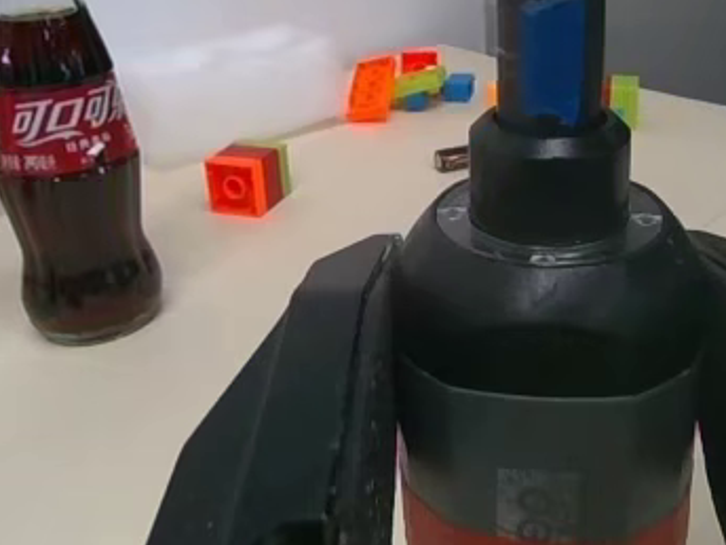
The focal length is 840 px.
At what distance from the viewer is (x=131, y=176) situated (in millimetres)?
373

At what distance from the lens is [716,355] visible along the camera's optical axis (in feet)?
0.27

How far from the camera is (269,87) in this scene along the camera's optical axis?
599 millimetres

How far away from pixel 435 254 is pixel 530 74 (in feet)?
0.07

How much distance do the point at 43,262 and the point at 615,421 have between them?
1.089 ft

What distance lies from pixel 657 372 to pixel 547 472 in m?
0.01

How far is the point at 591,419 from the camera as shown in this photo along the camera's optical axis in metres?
0.08

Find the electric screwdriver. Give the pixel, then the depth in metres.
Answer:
[551,396], 0.078 metres

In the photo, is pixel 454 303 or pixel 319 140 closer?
pixel 454 303

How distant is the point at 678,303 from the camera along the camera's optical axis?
78 millimetres

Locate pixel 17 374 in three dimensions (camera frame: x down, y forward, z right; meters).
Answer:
(0.041, 0.367, -0.140)

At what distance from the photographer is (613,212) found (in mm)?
80

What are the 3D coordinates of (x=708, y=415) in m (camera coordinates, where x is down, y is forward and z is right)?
(0.015, 0.085, 0.036)

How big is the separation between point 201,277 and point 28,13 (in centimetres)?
15.0

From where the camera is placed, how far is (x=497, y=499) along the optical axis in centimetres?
8.5

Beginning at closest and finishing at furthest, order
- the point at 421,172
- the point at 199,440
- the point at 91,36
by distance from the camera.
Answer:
the point at 199,440
the point at 91,36
the point at 421,172

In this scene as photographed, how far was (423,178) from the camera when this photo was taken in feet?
1.72

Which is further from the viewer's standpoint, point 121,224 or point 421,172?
point 421,172
